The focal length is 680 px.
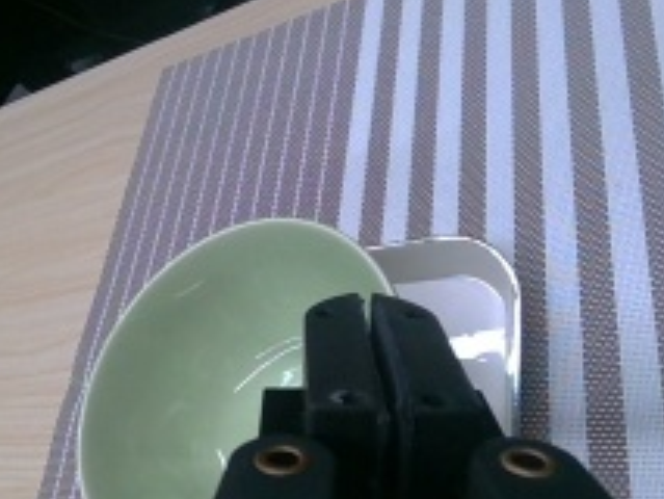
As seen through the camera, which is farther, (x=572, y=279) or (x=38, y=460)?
(x=38, y=460)

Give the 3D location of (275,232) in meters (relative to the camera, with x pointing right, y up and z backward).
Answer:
(-0.019, 0.006, -0.231)

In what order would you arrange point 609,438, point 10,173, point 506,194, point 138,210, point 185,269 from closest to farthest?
point 609,438
point 185,269
point 506,194
point 138,210
point 10,173

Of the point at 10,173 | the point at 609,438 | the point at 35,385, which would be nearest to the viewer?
the point at 609,438

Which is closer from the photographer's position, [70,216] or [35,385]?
[35,385]

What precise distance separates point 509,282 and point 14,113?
0.453 meters

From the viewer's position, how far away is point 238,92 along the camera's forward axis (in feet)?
1.319

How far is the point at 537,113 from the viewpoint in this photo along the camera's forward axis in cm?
29.0

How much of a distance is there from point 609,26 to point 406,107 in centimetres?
9.1

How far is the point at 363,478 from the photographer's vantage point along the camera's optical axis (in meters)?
0.078

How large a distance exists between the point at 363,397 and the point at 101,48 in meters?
1.775

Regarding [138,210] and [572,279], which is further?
[138,210]

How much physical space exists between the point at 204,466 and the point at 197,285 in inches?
2.70

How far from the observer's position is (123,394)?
0.238 m

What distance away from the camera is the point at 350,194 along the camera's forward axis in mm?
317

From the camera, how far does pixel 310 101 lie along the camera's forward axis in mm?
366

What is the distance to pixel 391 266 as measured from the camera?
27.4 centimetres

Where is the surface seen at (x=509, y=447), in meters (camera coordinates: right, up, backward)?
(0.019, -0.021, -0.072)

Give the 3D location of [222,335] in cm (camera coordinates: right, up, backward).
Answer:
(-4.2, -3.3, -25.5)

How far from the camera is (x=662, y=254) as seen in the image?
0.234 m

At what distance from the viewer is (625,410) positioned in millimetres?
214

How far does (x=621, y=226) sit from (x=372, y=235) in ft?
0.327
